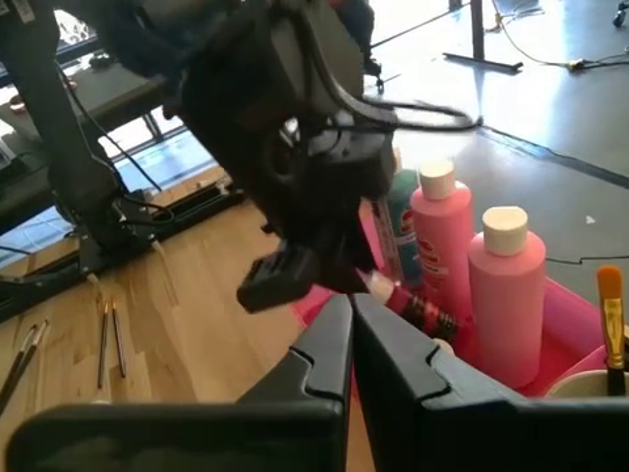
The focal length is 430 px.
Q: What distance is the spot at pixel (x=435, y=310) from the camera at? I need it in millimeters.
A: 366 mm
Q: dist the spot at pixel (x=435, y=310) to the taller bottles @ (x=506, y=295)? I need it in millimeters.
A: 90 mm
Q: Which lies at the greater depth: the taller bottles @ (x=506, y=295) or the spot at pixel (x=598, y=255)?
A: The spot at pixel (x=598, y=255)
